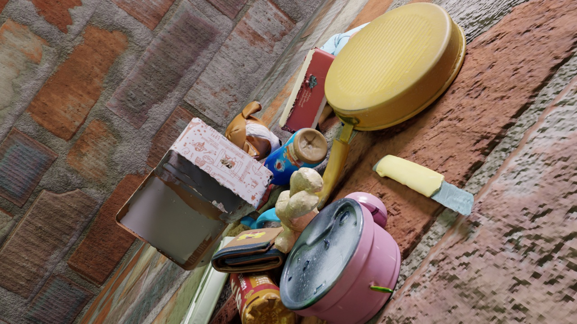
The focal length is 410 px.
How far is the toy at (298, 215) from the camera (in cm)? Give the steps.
Edge pixels: (319, 174), (275, 246)
Actual span ≈ 10.0 cm
Span in pixels = √((319 - 275)² + (246 - 174)²) = 84 px
Distance = focal length × actual span / span in pixels = 410 × 10.0 / 84 = 48.8 cm
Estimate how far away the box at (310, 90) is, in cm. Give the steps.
Edge pixels: (327, 52), (293, 133)
Actual span ≈ 17.1 cm
Span in pixels = √((327 - 293)² + (133 - 52)²) = 88 px
Distance = focal length × actual span / span in pixels = 410 × 17.1 / 88 = 79.7 cm
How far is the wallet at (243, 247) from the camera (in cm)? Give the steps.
Edge pixels: (210, 261), (285, 254)
Actual span ≈ 9.9 cm
Span in pixels = √((285 - 210)² + (261 - 254)²) = 75 px
Distance = focal length × actual span / span in pixels = 410 × 9.9 / 75 = 54.1 cm
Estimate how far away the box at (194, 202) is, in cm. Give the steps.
Edge pixels: (238, 146), (156, 250)
Actual span ≈ 24.0 cm
Span in pixels = √((238 - 156)² + (250 - 146)²) = 132 px
Distance = focal length × actual span / span in pixels = 410 × 24.0 / 132 = 74.5 cm
